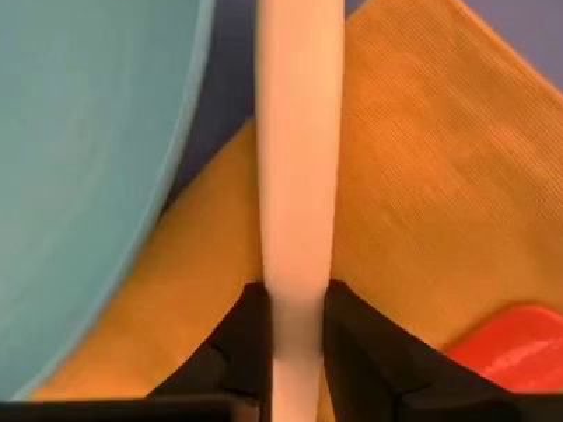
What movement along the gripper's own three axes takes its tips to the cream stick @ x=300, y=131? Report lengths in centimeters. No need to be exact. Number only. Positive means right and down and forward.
0, -4, 0
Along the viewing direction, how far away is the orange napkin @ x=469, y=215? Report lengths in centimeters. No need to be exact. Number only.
10
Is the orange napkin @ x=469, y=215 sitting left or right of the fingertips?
right
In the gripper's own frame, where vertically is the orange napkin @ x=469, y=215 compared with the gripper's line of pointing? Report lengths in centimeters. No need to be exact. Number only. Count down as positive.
-2
